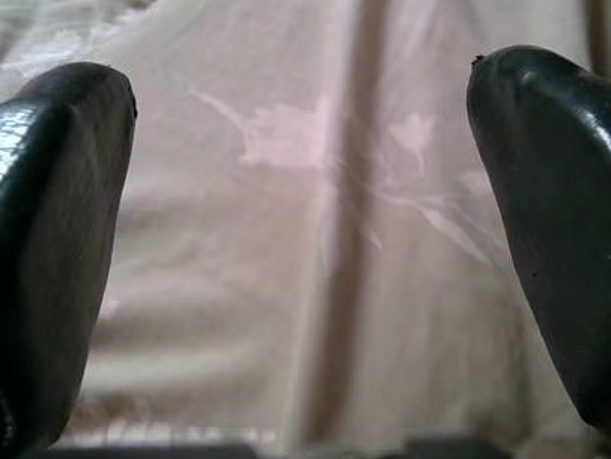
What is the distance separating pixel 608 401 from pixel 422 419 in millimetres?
155

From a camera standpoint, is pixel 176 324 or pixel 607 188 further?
pixel 176 324

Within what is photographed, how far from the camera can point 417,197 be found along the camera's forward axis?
0.875ft

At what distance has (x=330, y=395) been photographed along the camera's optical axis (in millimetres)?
221

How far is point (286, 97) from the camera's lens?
323mm

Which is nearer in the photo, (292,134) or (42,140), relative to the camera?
(42,140)

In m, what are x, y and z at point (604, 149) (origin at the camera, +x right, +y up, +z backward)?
(0.032, 0.009, -0.064)

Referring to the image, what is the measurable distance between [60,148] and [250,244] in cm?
20.7

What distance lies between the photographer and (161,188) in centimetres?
30.0

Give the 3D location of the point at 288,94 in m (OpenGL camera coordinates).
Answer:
(-0.009, 0.074, -0.324)

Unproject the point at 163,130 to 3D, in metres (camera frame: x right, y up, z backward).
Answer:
(-0.077, 0.054, -0.324)

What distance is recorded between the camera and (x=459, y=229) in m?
0.254

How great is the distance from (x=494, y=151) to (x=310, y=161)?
203 millimetres

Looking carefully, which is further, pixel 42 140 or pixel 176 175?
pixel 176 175

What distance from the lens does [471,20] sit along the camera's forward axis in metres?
0.327

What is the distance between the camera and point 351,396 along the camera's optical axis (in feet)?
0.724

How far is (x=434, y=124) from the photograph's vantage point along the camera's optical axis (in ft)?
0.952

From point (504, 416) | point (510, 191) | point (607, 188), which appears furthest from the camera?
point (504, 416)

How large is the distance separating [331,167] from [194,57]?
0.435 ft

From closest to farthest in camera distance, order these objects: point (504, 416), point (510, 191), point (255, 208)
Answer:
1. point (510, 191)
2. point (504, 416)
3. point (255, 208)

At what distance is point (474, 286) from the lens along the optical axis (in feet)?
0.782

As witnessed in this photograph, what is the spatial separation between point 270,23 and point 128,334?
8.21 inches

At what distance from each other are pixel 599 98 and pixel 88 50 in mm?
525
